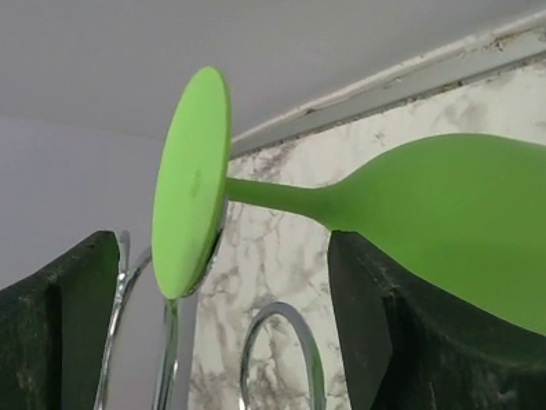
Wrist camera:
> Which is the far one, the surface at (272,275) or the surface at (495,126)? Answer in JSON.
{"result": "surface at (272,275)"}
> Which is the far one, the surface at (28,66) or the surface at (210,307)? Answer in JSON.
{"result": "surface at (210,307)"}
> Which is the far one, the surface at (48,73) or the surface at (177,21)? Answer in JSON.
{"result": "surface at (48,73)"}
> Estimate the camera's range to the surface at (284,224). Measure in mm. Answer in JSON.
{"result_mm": 653}
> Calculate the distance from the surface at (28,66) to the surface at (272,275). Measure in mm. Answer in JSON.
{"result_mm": 370}
